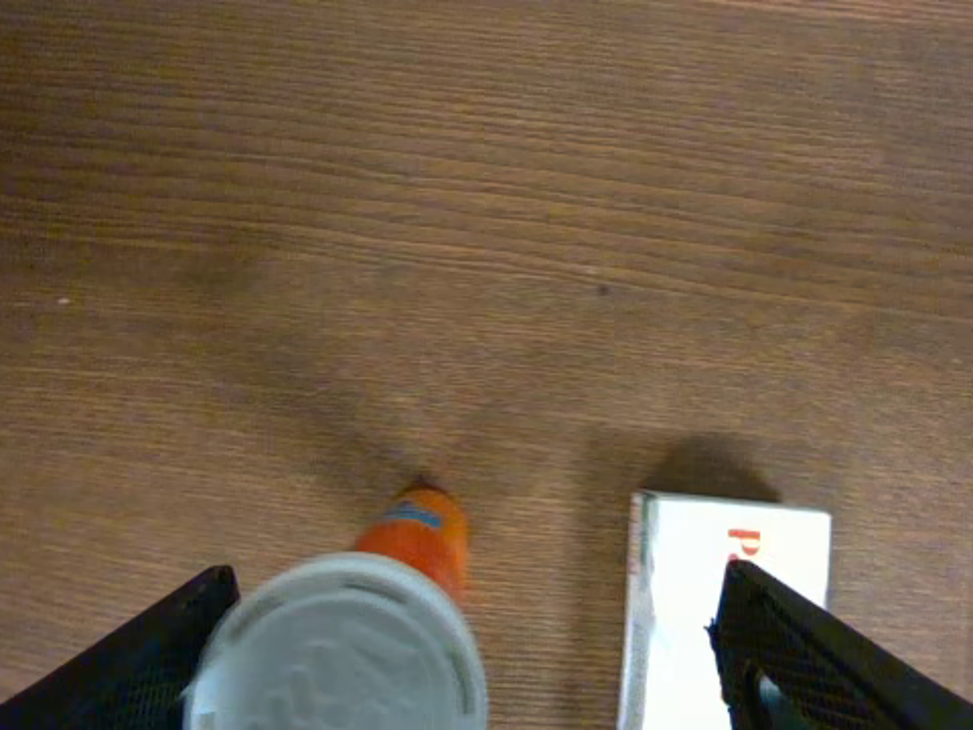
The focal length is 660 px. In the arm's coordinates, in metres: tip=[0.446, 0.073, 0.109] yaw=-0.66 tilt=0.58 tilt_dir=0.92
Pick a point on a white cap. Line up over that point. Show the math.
White cap: pixel (343, 651)
Going straight down, the gripper lands at: (479, 599)
Error right in the picture ≈ -0.015 m
Error up in the picture ≈ -0.002 m
Picture right, in the arm's axes = (cos(yaw), sin(yaw)) = (cos(-0.66), sin(-0.66)) = (0.790, -0.613)
Picture up, in the arm's axes = (-sin(yaw), cos(yaw)) = (0.613, 0.790)
Move = error right × picture right + error up × picture up = -0.015 × (0.790, -0.613) + (-0.002) × (0.613, 0.790) = (-0.013, 0.008) m
Goal = tip + move = (0.446, 0.073) + (-0.013, 0.008) = (0.433, 0.081) m
Distance to move = √((-0.013)² + 0.008²) = 0.015 m
Lined up to begin with (within 0.02 m)? 0.015 < 0.02, so yes
